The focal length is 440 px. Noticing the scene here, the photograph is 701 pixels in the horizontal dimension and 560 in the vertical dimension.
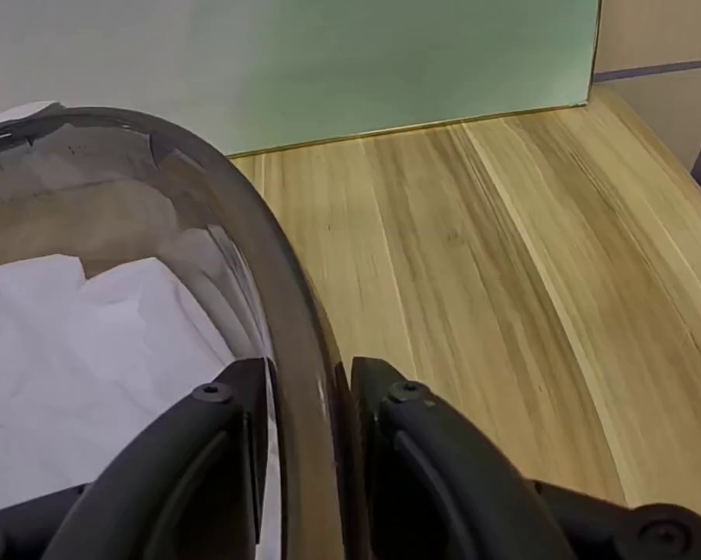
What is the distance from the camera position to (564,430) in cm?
33.2

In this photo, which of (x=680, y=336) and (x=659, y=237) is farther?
(x=659, y=237)

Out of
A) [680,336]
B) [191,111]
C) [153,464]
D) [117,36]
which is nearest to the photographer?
[153,464]

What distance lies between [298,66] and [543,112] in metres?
0.35

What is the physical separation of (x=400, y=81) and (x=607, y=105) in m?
0.33

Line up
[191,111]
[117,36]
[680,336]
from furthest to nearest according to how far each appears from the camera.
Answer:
[191,111] → [117,36] → [680,336]

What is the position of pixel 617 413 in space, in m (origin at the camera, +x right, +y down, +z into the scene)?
(0.226, 0.123, 0.330)

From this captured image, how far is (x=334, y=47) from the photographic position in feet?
1.53

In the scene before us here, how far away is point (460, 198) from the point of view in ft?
1.60

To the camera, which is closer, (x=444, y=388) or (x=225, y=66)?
(x=444, y=388)

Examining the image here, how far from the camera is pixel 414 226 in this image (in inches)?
18.65

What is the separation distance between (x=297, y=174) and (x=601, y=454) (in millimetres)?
455

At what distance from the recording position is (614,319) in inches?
14.90

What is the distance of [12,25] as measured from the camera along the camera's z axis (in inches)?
14.67

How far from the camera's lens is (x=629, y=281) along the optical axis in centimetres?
39.6

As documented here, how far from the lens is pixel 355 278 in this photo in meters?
0.45

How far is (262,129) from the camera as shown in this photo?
1.797ft

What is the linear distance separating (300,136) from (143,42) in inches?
9.39

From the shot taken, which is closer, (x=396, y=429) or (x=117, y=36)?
(x=396, y=429)

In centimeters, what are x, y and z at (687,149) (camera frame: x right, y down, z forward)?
(68.2, -21.4, 69.7)

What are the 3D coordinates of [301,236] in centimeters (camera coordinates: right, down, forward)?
(-5.4, -4.8, 48.5)

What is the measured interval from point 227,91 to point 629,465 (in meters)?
0.58

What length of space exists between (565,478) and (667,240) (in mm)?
281
